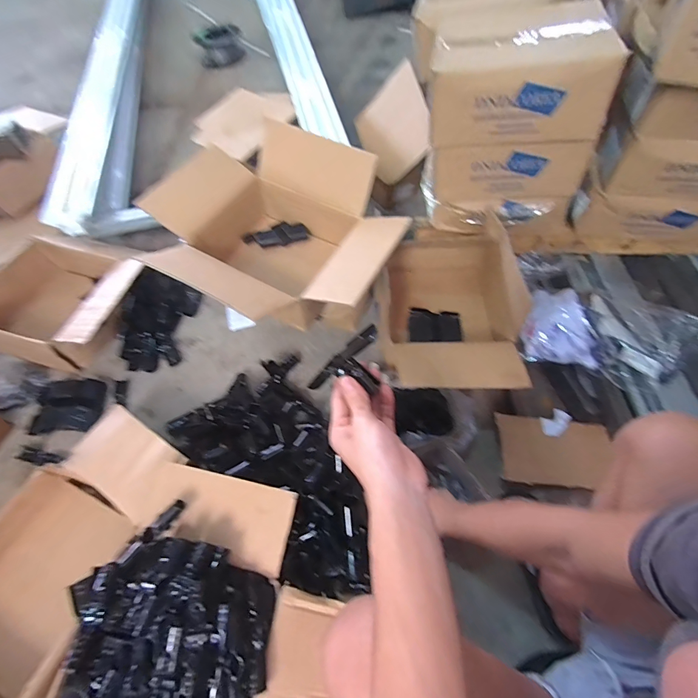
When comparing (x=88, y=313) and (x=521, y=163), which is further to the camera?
(x=88, y=313)

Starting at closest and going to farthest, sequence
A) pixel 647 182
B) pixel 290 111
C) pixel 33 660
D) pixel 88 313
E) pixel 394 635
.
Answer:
pixel 394 635 < pixel 33 660 < pixel 647 182 < pixel 88 313 < pixel 290 111

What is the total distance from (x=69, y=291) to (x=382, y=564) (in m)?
1.246

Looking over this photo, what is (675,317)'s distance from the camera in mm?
805

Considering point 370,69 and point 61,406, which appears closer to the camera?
point 61,406

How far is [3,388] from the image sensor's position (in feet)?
3.114

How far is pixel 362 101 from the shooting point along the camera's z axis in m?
1.683

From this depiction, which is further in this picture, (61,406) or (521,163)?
(61,406)

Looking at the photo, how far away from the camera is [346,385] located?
405mm

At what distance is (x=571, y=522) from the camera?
425 mm

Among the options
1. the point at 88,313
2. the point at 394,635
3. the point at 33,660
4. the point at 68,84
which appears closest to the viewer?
the point at 394,635

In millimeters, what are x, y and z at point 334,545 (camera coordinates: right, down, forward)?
(-26, 354, 675)

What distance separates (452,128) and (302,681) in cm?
98.2

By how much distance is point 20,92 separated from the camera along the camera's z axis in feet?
6.040

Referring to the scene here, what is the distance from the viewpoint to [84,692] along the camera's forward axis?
0.505 m

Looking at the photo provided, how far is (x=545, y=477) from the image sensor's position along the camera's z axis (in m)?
0.782

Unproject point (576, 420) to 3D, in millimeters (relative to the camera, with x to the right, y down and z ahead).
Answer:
(518, 164, 855)

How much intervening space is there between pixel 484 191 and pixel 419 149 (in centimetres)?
42.7

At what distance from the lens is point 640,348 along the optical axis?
82.5cm

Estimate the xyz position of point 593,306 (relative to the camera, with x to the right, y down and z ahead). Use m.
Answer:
(0.570, -0.100, 0.876)

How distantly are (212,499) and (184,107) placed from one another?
1.822 m

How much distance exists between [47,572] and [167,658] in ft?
1.238

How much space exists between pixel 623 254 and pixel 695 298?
0.669 ft
